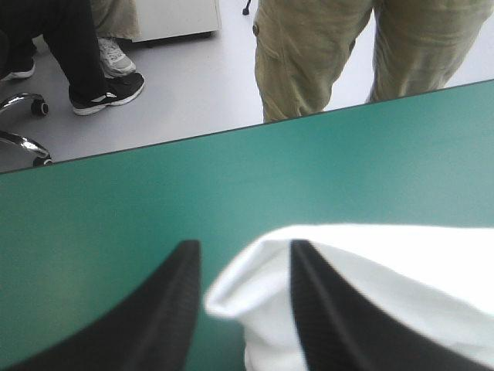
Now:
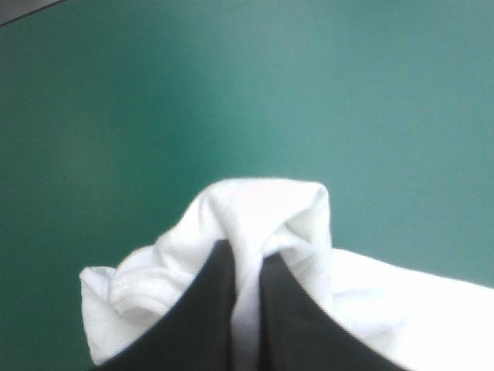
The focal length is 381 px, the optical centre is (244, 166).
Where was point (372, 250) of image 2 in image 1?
out of view
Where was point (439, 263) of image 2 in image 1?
out of view
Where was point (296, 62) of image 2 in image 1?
[406, 206]
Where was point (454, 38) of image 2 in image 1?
out of view
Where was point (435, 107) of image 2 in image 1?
out of view
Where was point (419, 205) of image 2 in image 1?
out of view
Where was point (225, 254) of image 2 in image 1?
on the gripper
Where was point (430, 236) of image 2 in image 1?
out of view
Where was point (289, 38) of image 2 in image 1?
[399, 187]
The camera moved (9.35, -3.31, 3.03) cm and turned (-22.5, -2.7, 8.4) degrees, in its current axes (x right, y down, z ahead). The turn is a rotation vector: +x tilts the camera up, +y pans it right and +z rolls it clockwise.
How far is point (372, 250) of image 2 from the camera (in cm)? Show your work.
In image 1: out of view, so can't triangulate
Estimated depth ≈ 19.4 cm
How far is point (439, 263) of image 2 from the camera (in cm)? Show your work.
In image 1: out of view, so can't triangulate
Estimated depth ≈ 18.7 cm
